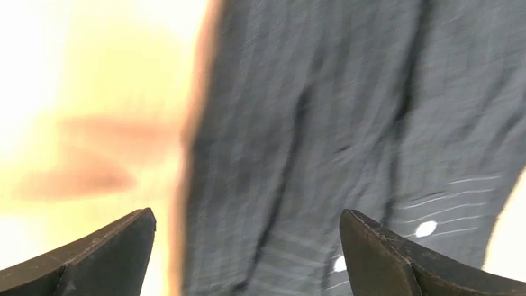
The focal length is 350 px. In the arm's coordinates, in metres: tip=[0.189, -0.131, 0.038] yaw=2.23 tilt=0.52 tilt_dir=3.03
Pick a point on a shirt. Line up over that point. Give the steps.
Shirt: pixel (348, 110)
Going straight down, the gripper lands at: (224, 180)
Gap right in the picture ≈ 0.066 m
Gap up in the picture ≈ 0.028 m
Picture right, in the arm's axes = (cos(yaw), sin(yaw)) = (cos(2.23), sin(2.23)) = (-0.612, 0.790)
Picture up, in the arm's axes = (-sin(yaw), cos(yaw)) = (-0.790, -0.612)
Move = gap right × picture right + gap up × picture up = 0.066 × (-0.612, 0.790) + 0.028 × (-0.790, -0.612) = (-0.063, 0.035) m
Goal = tip + move = (0.189, -0.131) + (-0.063, 0.035) = (0.126, -0.096) m
Distance to move = √((-0.063)² + 0.035²) = 0.072 m
Lined up before the move (within 0.02 m)? 0.072 ≥ 0.02, so no
